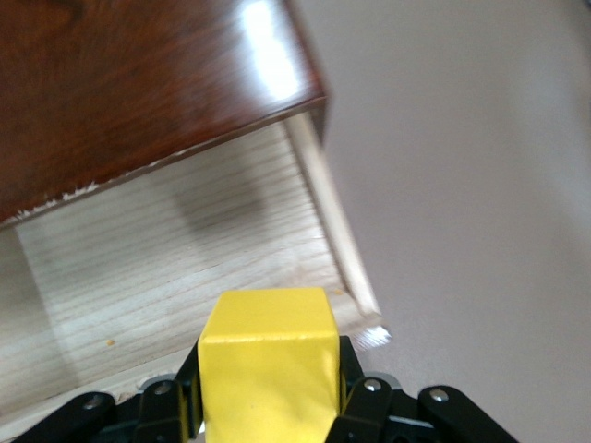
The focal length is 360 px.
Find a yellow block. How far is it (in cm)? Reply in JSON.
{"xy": [270, 341], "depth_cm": 12.4}
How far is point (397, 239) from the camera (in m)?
0.40
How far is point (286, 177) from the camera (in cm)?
28.3
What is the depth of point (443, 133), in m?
0.40
